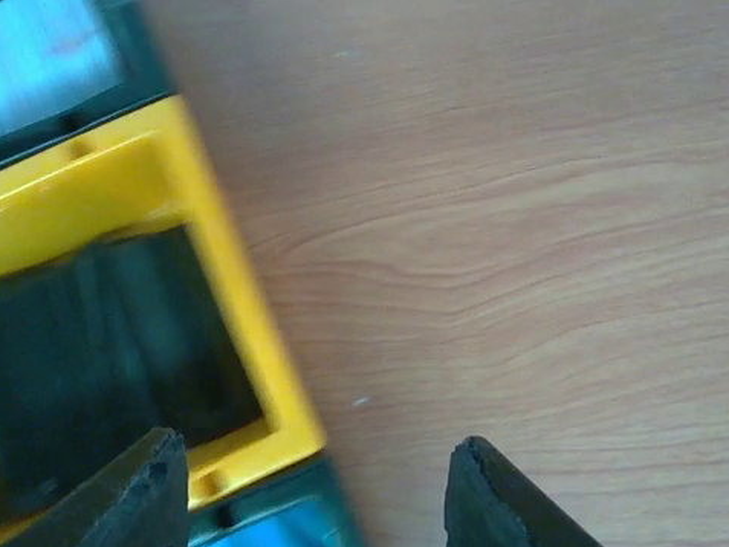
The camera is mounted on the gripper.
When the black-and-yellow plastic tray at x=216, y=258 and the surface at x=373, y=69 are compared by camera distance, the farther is the surface at x=373, y=69.
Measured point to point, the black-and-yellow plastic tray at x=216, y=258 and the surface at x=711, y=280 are 20.8 cm apart.
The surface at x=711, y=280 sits 26.3 cm from the camera.
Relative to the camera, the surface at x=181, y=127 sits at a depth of 18.2 cm.
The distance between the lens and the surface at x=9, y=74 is 24.3 cm.
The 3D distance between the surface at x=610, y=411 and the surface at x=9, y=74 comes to 29.3 cm.
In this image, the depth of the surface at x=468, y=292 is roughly 26.0 cm.
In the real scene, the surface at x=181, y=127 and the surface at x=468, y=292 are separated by 13.9 cm, point to point.
